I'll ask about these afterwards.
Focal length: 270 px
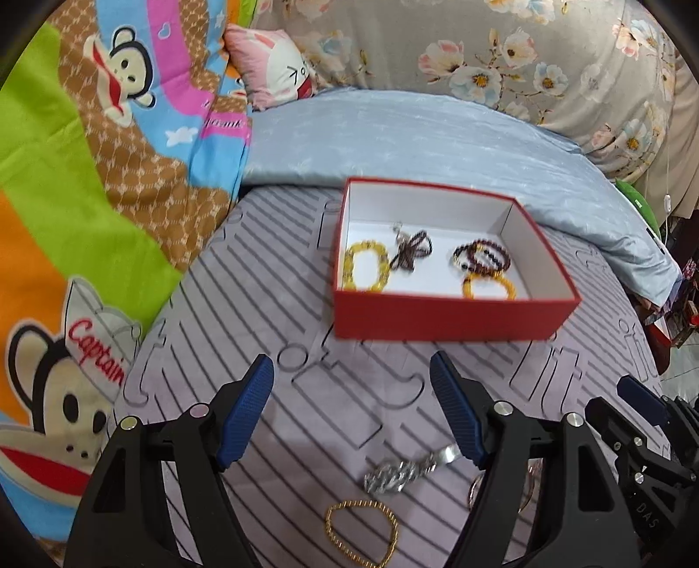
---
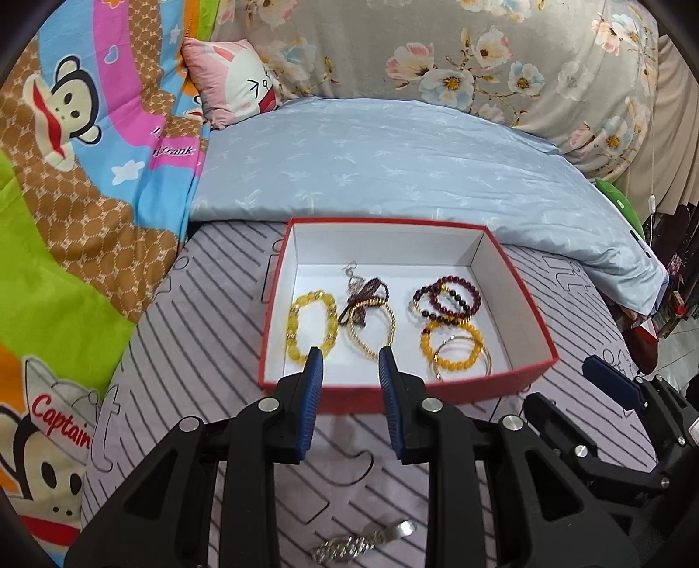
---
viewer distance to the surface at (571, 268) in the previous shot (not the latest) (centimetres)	30.2
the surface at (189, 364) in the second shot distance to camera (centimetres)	21.4
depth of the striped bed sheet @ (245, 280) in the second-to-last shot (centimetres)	27.1
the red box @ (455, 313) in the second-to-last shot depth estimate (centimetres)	19.1
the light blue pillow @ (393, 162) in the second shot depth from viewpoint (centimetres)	46.8
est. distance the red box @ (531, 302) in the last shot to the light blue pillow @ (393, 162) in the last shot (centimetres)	36.9
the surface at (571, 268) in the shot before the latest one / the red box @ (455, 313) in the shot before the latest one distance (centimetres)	28.1
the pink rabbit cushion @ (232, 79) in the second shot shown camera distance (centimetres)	58.1
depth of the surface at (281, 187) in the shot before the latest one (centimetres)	40.7
